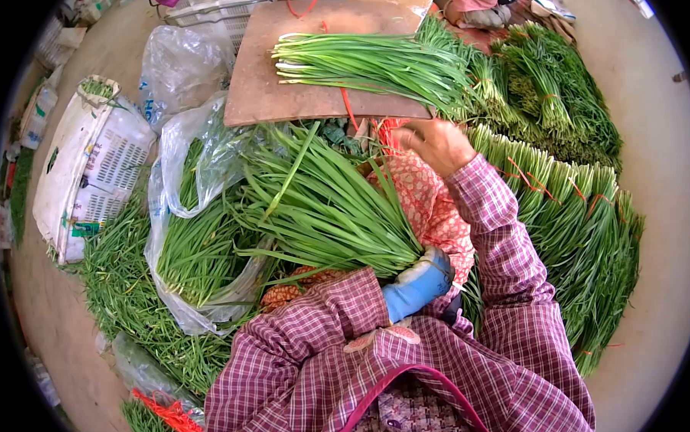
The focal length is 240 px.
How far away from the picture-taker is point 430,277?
1.058ft

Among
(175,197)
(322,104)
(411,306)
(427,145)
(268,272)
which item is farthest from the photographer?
(268,272)

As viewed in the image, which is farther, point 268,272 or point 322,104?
point 268,272

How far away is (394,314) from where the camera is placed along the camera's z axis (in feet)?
1.054

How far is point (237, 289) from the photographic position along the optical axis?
0.504 m

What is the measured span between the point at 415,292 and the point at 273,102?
0.407 m

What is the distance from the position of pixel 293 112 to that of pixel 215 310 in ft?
1.694

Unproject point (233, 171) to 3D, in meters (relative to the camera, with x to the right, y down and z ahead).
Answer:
(-0.248, -0.098, 0.474)

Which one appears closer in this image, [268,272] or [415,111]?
[415,111]

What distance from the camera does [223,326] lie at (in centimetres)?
56.3

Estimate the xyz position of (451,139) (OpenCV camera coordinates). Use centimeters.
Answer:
(13.0, -9.3, 25.5)

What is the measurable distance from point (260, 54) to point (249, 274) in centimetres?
50.5

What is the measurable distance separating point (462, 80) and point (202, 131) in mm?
578

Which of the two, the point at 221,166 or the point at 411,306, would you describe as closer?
the point at 411,306

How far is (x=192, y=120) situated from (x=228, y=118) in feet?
0.318

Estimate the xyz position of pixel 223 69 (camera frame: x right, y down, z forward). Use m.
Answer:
(-0.460, -0.541, 0.666)

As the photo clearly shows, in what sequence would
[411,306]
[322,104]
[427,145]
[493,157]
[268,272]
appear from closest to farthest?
[427,145] < [411,306] < [322,104] < [268,272] < [493,157]

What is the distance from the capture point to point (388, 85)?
1.353ft

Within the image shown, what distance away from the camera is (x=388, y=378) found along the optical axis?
0.531 feet

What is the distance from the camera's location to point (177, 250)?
1.481 ft

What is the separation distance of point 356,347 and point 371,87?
445 mm

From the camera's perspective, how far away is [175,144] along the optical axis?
39.7 cm

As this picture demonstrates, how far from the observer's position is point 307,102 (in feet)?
1.301
